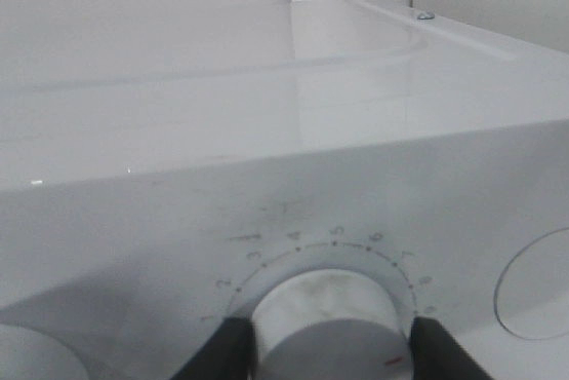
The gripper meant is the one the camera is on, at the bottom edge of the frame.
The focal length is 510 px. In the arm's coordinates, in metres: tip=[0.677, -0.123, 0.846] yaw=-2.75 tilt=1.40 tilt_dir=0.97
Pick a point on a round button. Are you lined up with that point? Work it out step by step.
Round button: pixel (559, 282)
Going straight down, the gripper lands at: (329, 361)
Gap right in the picture ≈ -0.008 m (measured parallel to the ground, though from here the point appears right of the landing spot)
Gap up in the picture ≈ 0.001 m
Picture right, in the arm's axes = (cos(yaw), sin(yaw)) = (cos(-2.75), sin(-2.75)) = (-0.924, -0.382)
Picture up, in the arm's axes = (-sin(yaw), cos(yaw)) = (0.382, -0.924)
Move = gap right · picture right + gap up · picture up = -0.008 · (-0.924, -0.382) + 0.001 · (0.382, -0.924) = (0.008, 0.002) m
Target = tip + move = (0.677, -0.123) + (0.008, 0.002) = (0.685, -0.121) m
Length of the move = √(0.008² + 0.002²) = 0.008 m
Lined up (within 0.02 m)? 0.008 < 0.02, so yes
